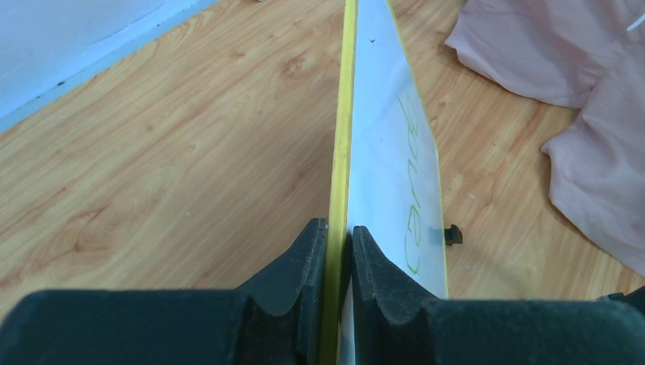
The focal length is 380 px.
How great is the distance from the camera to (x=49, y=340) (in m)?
0.033

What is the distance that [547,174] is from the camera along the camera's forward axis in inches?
19.23

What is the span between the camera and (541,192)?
0.473 meters

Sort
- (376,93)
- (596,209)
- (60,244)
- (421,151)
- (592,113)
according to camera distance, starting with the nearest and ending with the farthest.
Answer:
(376,93), (421,151), (60,244), (596,209), (592,113)

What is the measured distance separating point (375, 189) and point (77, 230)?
32.0 cm

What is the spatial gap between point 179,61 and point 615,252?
1.912 feet

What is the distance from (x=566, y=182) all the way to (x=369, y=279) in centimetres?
47.7

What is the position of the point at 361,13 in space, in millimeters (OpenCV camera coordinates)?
(22, -93, 208)

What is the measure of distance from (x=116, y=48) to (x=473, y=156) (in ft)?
1.524

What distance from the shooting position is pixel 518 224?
447mm

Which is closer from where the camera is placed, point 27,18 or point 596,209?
point 27,18

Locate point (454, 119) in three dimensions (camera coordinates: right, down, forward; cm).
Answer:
(17.8, -8.5, 50.5)

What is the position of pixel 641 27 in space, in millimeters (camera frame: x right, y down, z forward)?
(377, -183, 427)

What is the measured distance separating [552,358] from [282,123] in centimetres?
44.2

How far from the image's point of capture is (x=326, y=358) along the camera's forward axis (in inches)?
4.20

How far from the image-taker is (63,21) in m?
0.413

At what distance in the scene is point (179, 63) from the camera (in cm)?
47.5

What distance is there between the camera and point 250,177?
421mm

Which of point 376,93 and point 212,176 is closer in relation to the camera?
point 376,93

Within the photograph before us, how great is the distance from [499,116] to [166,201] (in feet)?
1.440

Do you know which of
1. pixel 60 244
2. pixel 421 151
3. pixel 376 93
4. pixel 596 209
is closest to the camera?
pixel 376 93

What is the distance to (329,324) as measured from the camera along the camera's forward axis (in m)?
0.112

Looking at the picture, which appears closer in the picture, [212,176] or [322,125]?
[212,176]
